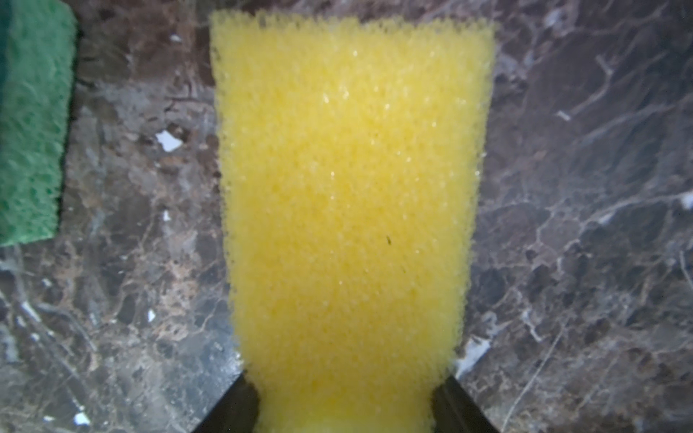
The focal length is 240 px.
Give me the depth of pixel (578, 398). 0.104 metres
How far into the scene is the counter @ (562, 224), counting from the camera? 0.090 metres
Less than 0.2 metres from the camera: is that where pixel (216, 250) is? yep
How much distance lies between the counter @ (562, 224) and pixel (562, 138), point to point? 0.029 metres
